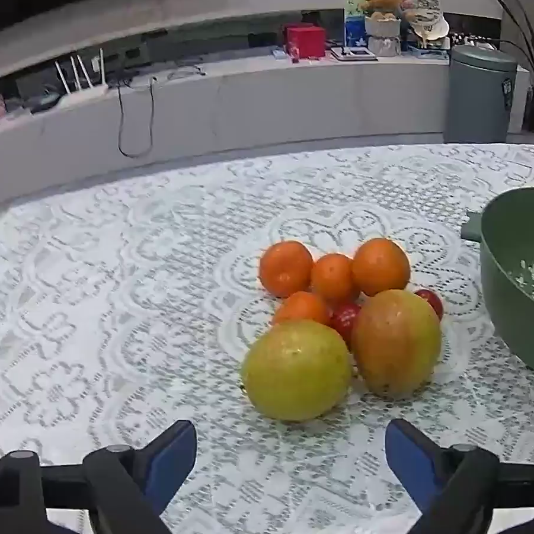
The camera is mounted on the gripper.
How wide is the yellow-green round fruit at (296, 372), for grasping purposes? I need it in m. -> 0.067
Where along the depth axis is the yellow-green round fruit at (296, 372), counting from the camera? I need it in m. -> 0.256
Camera-to-grey bin range? I need it in m. -> 1.236
